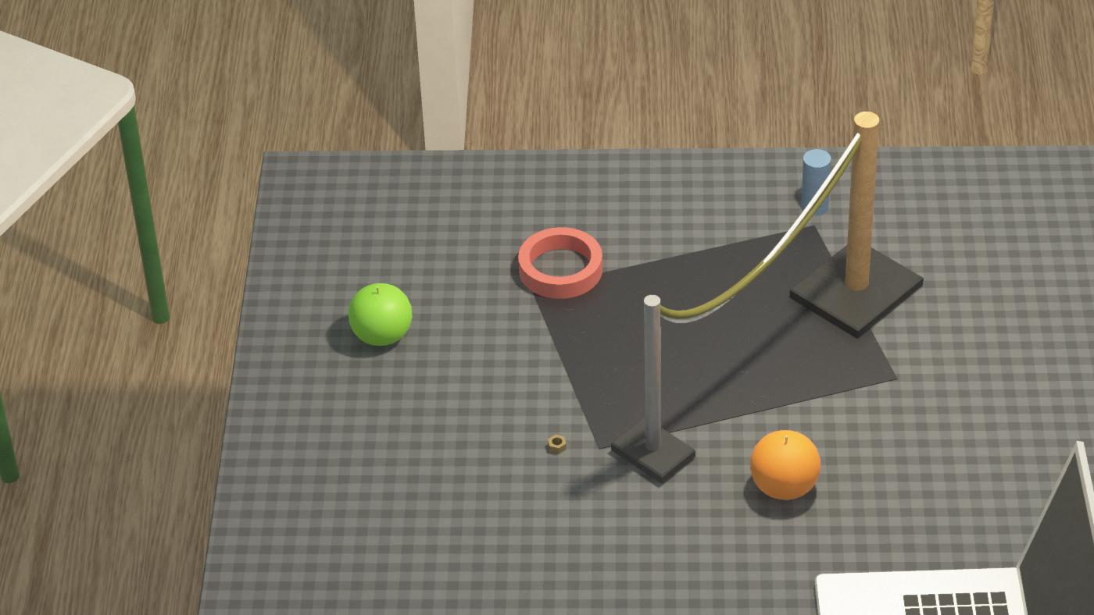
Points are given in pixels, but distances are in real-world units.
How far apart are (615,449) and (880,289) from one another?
40.9 cm

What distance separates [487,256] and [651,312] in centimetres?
46.7

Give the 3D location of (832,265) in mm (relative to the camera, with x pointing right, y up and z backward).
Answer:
(348, 51, -3535)

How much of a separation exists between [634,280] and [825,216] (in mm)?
264

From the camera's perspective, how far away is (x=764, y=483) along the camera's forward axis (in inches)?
127.93

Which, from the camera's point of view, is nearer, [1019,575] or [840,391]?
[1019,575]

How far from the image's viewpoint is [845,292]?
3.501m

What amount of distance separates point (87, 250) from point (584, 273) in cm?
133.8

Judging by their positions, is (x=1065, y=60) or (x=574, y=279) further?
(x=1065, y=60)

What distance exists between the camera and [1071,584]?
3.003 metres

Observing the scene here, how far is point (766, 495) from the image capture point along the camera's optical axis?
329.0 centimetres

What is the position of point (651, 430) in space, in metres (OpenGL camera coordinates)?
(0.119, -0.140, -3.298)

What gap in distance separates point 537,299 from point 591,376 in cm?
14.9

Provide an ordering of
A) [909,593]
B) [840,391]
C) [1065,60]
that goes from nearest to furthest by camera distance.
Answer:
[909,593] → [840,391] → [1065,60]

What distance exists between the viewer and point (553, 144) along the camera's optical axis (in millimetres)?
4765

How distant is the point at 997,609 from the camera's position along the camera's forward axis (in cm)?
314.2

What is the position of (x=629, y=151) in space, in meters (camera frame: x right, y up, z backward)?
(0.106, 0.200, -3.724)

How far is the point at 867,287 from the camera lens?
11.502 ft

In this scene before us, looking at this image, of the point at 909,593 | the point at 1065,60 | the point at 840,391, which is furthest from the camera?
the point at 1065,60

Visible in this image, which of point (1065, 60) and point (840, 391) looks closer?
point (840, 391)

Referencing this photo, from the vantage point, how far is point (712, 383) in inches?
134.57

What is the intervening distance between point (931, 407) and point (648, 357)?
378 mm

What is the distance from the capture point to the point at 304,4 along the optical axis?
5054mm
